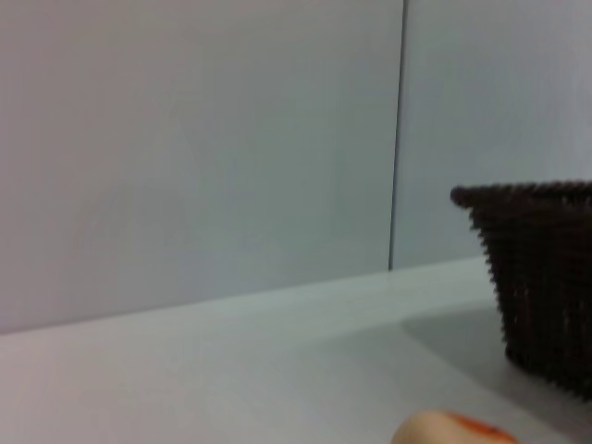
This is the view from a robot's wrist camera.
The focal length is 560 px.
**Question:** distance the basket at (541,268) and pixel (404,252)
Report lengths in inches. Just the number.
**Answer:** 11

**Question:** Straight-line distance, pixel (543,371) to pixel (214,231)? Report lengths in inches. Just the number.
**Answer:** 12

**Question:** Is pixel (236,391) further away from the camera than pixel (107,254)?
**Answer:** no

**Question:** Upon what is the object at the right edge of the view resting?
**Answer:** The basket is resting on the white surface.

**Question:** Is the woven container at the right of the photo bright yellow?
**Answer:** No, it is dark brown.

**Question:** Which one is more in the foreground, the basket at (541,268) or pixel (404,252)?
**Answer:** basket at (541,268)

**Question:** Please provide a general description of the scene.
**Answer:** A dark woven basket stands on a plain white surface at the right, partly outside the view. Behind it are pale panels separated by a thin dark vertical line. A rounded, pale orange object with a reddish patch is partly visible at the bottom edge.

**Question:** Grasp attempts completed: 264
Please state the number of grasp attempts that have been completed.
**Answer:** A total of 264 grasp attempts have been completed.

